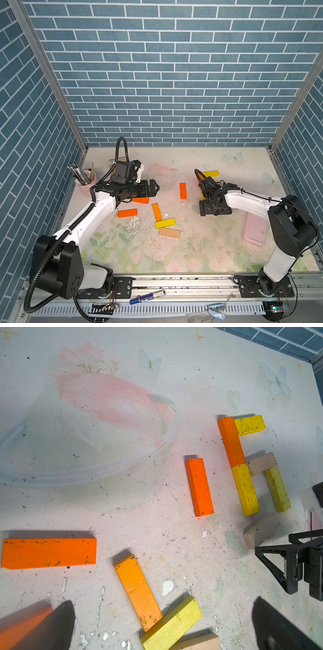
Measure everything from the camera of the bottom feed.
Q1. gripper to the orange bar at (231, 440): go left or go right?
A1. Right.

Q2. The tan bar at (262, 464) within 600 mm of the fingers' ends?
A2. Yes.

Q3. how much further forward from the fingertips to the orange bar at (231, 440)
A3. Around 28.3 cm forward.

